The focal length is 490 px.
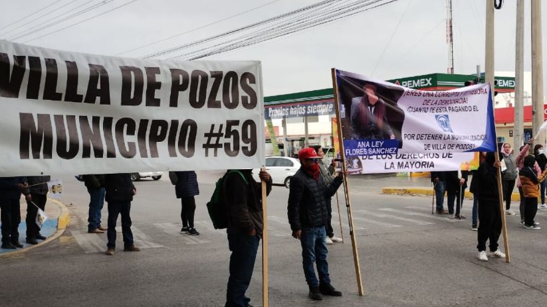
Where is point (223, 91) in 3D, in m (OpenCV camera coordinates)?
(-0.55, -0.69, 5.46)

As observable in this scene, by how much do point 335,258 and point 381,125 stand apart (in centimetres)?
235

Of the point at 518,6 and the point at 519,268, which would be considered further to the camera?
the point at 518,6

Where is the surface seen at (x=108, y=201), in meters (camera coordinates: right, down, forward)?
(-2.83, 0.82, 8.41)

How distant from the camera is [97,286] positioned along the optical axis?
630 cm

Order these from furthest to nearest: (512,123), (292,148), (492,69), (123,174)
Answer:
(292,148) → (512,123) → (492,69) → (123,174)

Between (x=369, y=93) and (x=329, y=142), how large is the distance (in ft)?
146

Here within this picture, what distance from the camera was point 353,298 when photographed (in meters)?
5.83

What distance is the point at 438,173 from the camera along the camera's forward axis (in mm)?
12549

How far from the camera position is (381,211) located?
526 inches

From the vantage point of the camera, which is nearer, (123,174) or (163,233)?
(123,174)

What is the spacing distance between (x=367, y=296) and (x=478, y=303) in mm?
1242

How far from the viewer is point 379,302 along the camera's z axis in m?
5.69

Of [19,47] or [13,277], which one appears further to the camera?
[13,277]

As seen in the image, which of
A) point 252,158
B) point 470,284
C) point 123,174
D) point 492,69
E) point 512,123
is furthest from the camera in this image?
point 512,123

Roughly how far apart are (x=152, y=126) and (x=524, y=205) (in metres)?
9.06

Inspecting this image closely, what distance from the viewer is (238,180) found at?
5.00m

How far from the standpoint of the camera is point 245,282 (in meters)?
4.99

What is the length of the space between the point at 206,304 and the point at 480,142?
493 centimetres

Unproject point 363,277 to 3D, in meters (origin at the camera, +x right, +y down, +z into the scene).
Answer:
(1.23, 1.70, 6.74)

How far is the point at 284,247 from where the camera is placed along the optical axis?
872 centimetres

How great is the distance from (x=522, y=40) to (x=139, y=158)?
16.3 meters

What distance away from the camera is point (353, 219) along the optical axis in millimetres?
11821
